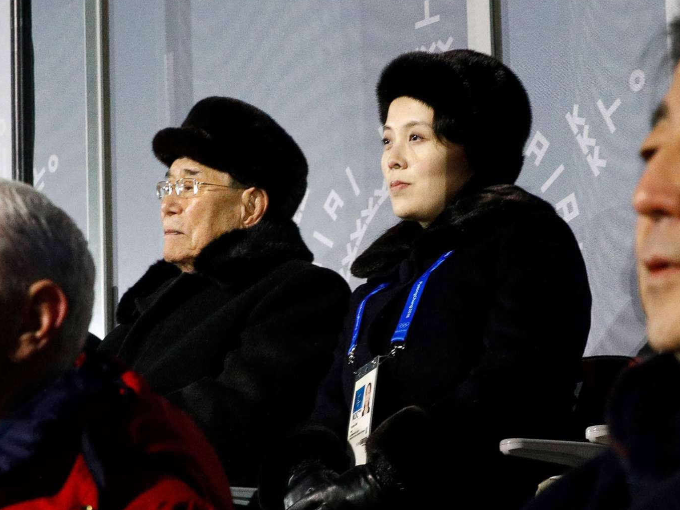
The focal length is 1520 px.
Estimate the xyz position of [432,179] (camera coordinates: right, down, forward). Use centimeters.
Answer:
(21, -17, 355)

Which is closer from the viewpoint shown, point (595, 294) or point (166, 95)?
point (595, 294)

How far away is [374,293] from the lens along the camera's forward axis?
3.48 meters

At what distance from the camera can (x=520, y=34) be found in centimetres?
491

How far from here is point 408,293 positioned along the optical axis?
3335mm

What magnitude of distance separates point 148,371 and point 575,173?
1.51m

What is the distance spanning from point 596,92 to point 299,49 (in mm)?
1546

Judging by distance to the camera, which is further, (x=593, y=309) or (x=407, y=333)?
(x=593, y=309)

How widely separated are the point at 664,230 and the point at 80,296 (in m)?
1.00

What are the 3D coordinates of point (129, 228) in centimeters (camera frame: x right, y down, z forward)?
(-91, -11, 661)

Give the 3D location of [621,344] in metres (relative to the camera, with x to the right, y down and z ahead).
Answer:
(0.83, 0.26, 4.44)

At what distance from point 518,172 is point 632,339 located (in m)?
1.02

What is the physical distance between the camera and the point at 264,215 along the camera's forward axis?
4309 millimetres

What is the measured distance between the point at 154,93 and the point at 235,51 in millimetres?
558

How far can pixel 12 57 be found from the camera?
23.7 feet

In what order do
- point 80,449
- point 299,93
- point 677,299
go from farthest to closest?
1. point 299,93
2. point 80,449
3. point 677,299

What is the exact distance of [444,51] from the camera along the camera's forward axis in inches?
169

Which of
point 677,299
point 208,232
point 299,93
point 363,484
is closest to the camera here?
point 677,299

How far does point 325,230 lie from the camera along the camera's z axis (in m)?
5.58

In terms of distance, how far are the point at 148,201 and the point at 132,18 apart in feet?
2.70

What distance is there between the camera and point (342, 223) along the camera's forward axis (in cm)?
551

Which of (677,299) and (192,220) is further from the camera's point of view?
(192,220)

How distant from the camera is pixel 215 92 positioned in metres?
6.31
